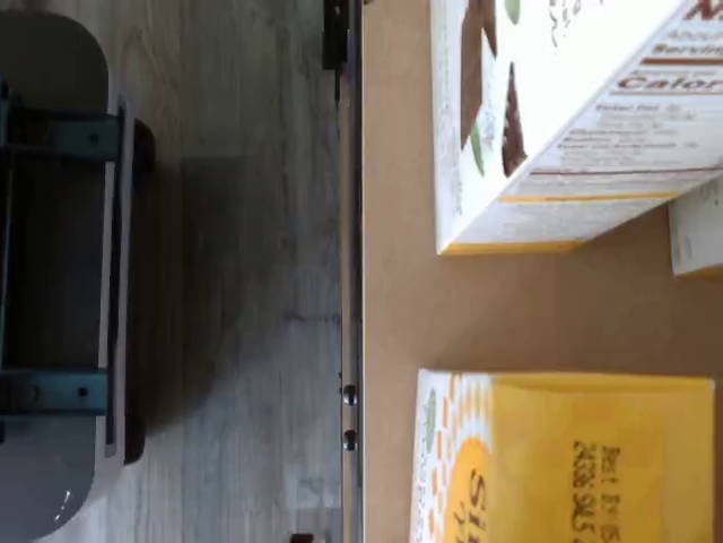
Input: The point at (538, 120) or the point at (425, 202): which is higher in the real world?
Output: It's the point at (538, 120).
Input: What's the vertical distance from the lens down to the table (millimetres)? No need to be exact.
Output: It's 266 mm up.
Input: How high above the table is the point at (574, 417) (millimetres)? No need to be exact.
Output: Its height is 137 mm.
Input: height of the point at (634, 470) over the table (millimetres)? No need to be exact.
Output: It's 137 mm up.
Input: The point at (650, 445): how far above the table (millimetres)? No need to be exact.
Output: It's 137 mm up.
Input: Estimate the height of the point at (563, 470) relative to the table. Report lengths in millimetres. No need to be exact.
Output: Its height is 136 mm.
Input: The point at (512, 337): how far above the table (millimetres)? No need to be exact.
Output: Its height is 0 mm.
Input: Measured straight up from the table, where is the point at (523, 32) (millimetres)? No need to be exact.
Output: It's 137 mm up.
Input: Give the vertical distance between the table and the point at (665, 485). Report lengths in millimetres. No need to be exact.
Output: It's 135 mm up.
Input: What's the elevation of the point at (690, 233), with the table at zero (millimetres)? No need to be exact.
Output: Its height is 17 mm.
